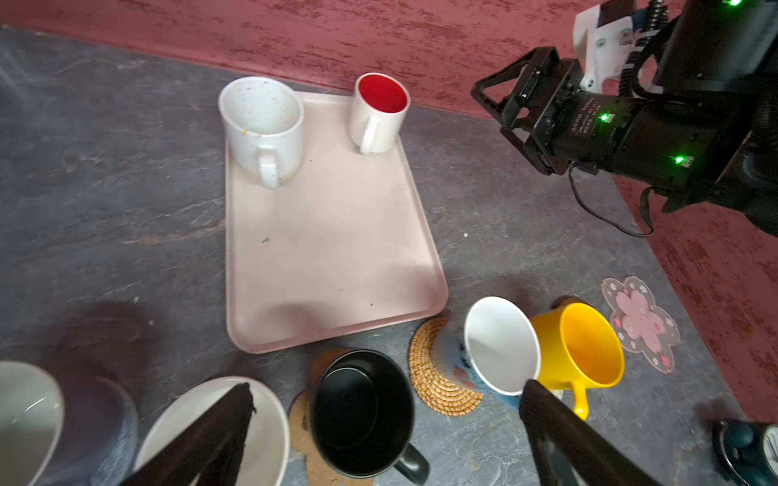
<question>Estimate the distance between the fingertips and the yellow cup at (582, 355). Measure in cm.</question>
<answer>33.9 cm</answer>
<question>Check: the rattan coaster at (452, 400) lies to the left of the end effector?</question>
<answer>no</answer>
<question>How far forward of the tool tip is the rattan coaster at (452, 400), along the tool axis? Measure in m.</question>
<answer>0.148 m</answer>
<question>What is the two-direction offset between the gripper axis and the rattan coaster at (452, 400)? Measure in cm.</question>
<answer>right by 8.1 cm / down by 21.5 cm</answer>
